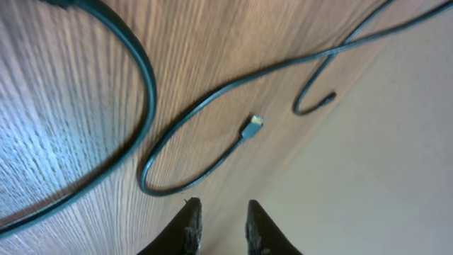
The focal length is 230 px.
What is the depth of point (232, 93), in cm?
17.2
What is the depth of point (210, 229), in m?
0.533
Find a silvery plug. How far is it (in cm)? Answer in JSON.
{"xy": [252, 127], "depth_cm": 21.8}
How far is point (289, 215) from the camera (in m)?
0.575
